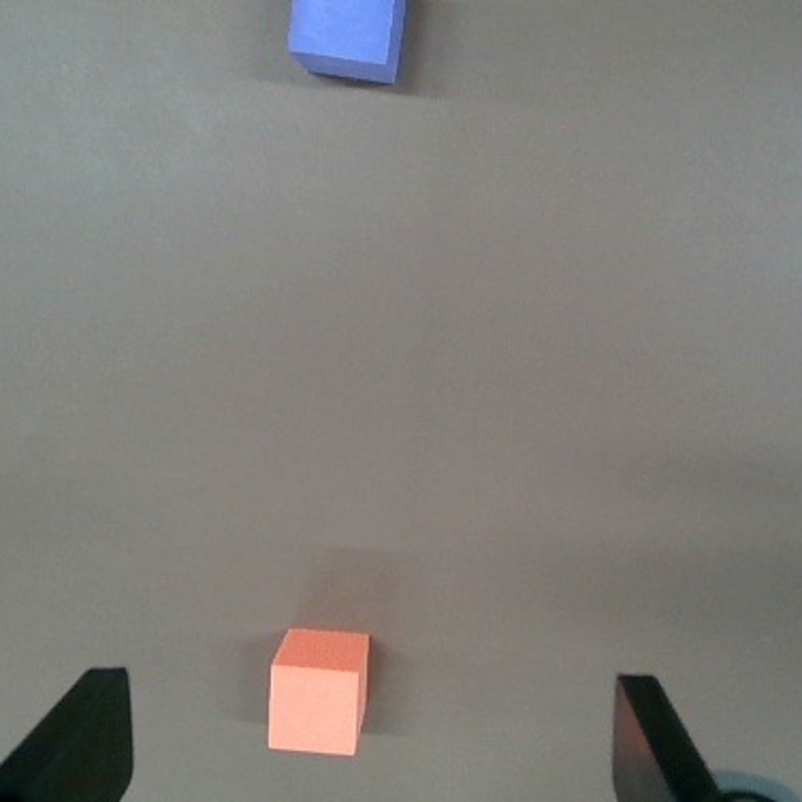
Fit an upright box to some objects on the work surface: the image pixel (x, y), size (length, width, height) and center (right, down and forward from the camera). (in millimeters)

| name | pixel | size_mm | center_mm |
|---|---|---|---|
| orange cube | [318, 677] | [67, 62, 59] | [-55, 202, 592] |

